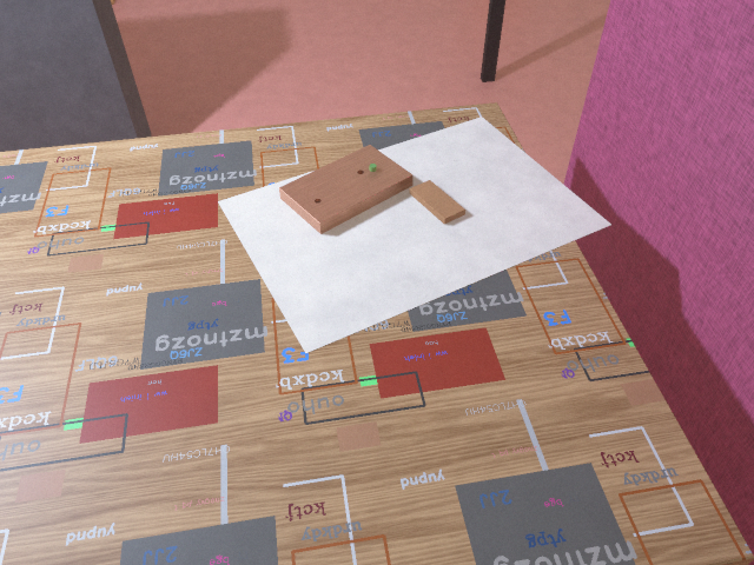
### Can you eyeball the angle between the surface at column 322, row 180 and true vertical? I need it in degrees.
90

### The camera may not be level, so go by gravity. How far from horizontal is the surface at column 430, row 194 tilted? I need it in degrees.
0

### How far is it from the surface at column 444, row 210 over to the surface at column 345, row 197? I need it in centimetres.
16

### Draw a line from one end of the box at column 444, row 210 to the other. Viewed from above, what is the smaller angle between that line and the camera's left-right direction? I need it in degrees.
56

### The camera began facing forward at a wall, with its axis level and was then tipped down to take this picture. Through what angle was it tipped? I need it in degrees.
47

